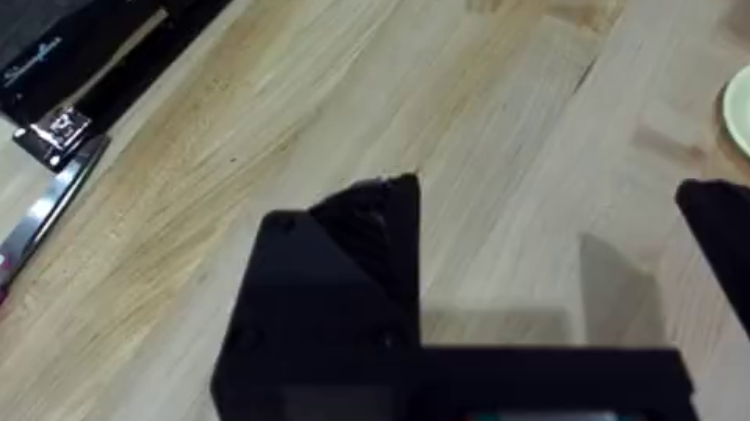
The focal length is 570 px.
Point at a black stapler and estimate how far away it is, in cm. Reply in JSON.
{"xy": [69, 85], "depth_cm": 33.4}
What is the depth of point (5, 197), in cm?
35.4
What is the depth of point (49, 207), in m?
0.346
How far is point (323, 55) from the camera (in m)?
0.389
